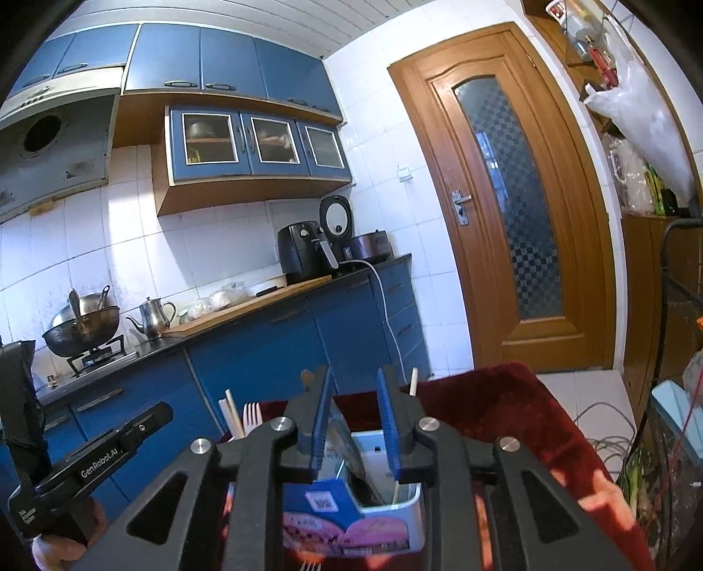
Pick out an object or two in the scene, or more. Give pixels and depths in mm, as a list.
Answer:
- holder (387,513): 159 mm
- chopsticks (232,417): 250 mm
- knife blade (343,439): 215 mm

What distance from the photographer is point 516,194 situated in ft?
3.387

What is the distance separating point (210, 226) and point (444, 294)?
1289 millimetres

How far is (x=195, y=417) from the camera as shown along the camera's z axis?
592 millimetres

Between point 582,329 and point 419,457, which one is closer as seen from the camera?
point 419,457

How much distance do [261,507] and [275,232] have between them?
1.532m

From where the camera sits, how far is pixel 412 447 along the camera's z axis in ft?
0.244

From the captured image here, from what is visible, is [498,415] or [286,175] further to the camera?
[286,175]

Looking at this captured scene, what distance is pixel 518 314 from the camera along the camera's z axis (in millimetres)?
1203

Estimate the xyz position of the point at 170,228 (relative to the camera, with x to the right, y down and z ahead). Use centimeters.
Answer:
(-83.7, -35.2, 99.8)

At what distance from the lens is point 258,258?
135.4 cm

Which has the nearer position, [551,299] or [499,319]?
[551,299]

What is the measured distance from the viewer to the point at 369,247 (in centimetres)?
138.4

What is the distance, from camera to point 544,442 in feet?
0.741

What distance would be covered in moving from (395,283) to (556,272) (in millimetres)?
848

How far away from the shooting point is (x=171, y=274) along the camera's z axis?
0.997 meters

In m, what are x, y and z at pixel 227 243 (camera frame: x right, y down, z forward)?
(-0.623, -0.308, 1.225)

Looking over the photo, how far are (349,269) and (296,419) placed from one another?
4.056 feet
